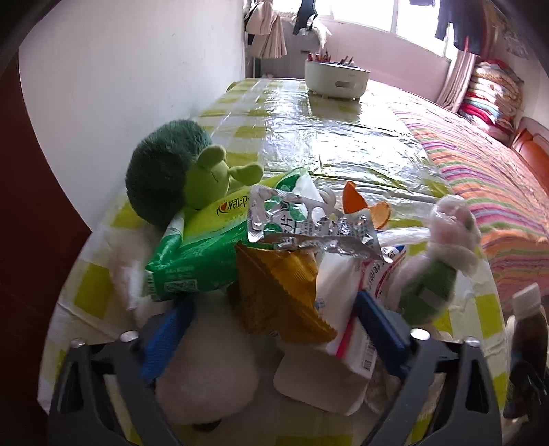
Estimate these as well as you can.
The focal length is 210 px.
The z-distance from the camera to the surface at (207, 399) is 0.080 m.
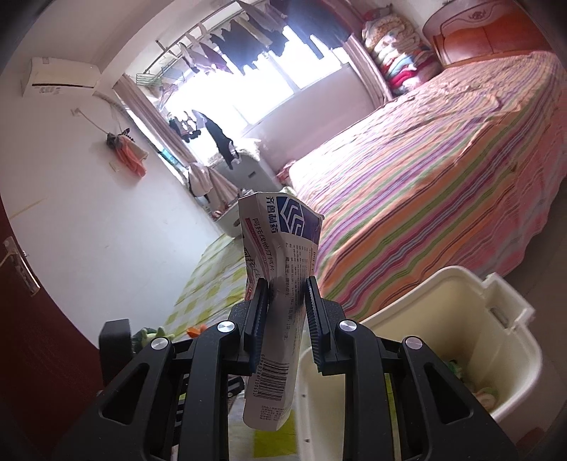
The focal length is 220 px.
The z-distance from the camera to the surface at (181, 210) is 1.486 m.
